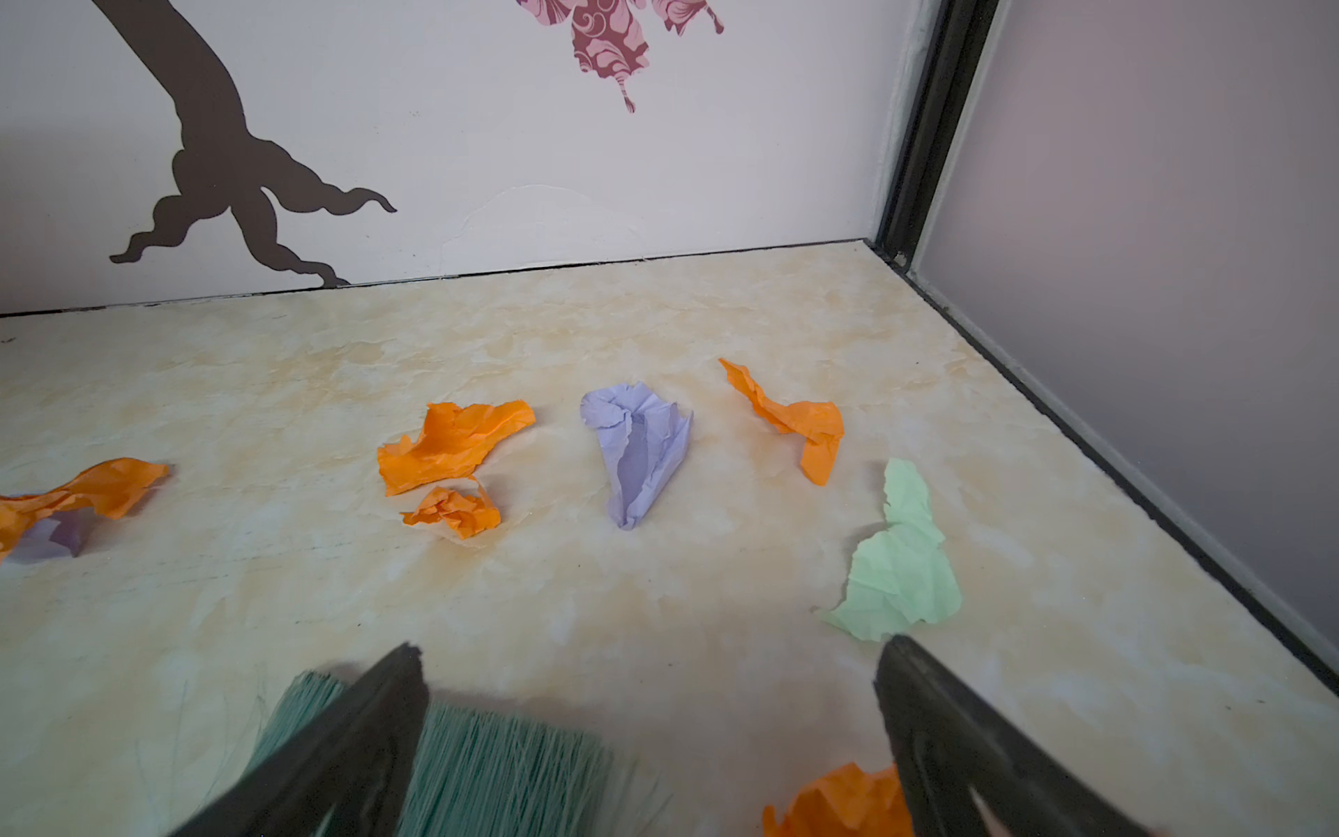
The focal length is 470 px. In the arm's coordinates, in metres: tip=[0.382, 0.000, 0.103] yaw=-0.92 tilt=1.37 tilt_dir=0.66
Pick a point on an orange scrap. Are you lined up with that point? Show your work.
Orange scrap: pixel (457, 437)
Spot straight below the gripper: (658, 804)
Gap right in the picture ≈ -0.104 m
Gap up in the picture ≈ 0.146 m
Picture right, in the arm's axes = (cos(yaw), sin(yaw)) = (cos(-0.92), sin(-0.92)) = (0.606, -0.796)
Picture up, in the arm's axes = (-sin(yaw), cos(yaw)) = (0.796, 0.606)
Move = gap right · picture right + gap up · picture up = -0.104 · (0.606, -0.796) + 0.146 · (0.796, 0.606) = (0.053, 0.171) m
New position = tip + move = (0.382, 0.000) + (0.053, 0.171) = (0.435, 0.171) m
Distance to move = √(0.053² + 0.171²) = 0.179 m
Lined up (within 0.02 m)? 0.179 ≥ 0.02, so no
